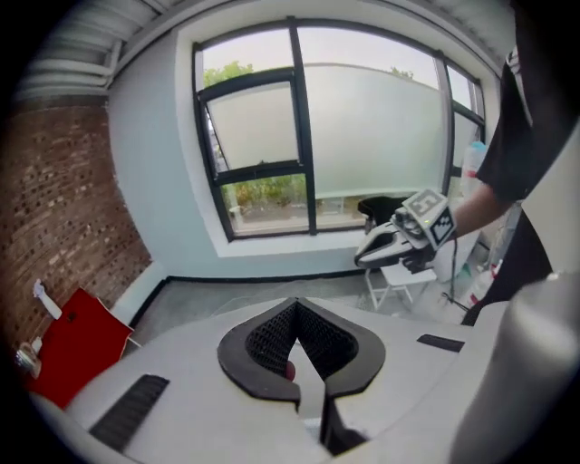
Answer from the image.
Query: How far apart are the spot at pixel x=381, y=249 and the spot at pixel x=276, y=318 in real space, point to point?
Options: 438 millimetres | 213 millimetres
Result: 213 millimetres
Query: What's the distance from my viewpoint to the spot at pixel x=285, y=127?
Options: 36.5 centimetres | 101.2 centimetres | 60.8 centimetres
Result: 101.2 centimetres
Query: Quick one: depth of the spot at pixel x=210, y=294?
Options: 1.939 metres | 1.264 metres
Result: 1.264 metres
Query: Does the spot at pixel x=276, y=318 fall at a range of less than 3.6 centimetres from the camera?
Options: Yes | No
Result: No
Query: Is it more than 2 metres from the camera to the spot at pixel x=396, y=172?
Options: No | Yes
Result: No
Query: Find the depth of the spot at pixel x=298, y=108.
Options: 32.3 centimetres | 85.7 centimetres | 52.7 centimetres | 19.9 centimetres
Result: 85.7 centimetres
